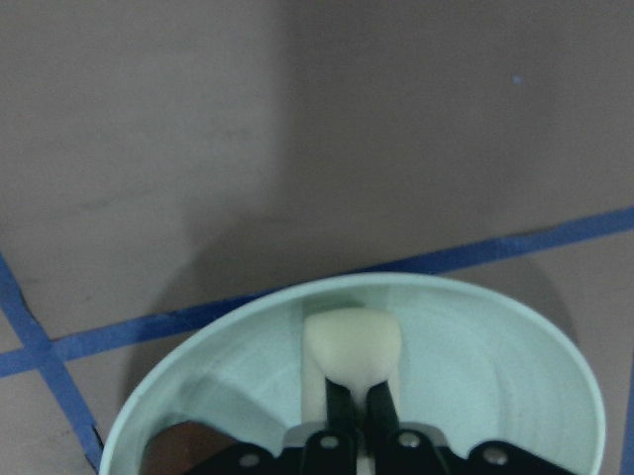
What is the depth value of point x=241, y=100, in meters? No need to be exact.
0.14 meters

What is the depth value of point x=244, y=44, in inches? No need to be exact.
5 inches

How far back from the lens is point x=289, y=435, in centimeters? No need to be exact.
12 centimeters

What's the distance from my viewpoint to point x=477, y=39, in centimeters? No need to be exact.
14 centimeters

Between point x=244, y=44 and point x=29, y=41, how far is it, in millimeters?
60 millimeters

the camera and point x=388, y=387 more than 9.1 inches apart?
no

